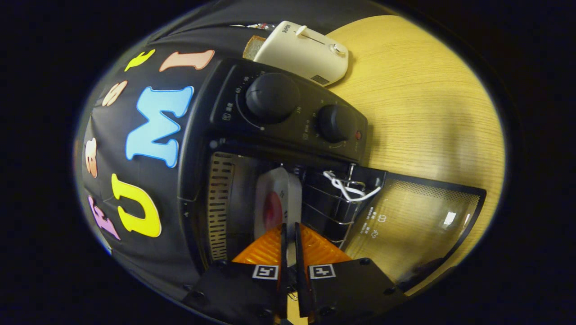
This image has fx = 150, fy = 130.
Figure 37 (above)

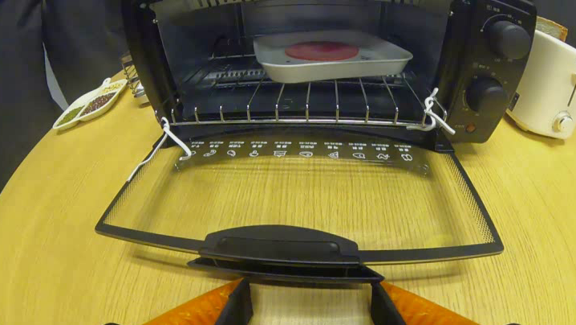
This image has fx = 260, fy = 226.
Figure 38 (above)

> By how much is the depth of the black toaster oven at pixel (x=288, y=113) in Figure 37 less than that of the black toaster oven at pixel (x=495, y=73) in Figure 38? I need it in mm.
65 mm
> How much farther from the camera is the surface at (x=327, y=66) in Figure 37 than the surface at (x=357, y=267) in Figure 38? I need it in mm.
64 mm
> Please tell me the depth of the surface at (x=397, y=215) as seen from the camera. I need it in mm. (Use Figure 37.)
118 mm
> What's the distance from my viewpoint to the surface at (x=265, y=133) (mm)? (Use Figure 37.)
91 mm
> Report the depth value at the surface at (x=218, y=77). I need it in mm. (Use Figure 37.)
69 mm
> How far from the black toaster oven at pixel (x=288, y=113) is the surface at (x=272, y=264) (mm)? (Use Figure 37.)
110 mm
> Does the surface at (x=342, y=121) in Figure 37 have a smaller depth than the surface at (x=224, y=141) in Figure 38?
Yes
